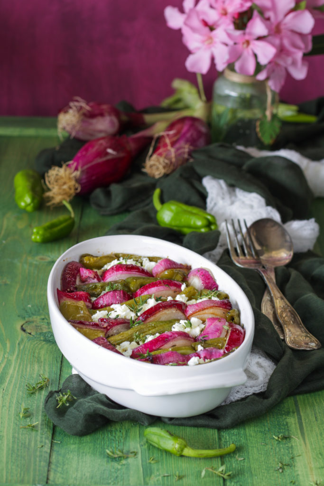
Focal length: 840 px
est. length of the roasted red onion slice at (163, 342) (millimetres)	55
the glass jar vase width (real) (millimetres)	83
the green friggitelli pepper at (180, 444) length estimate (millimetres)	82
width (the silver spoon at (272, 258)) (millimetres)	35
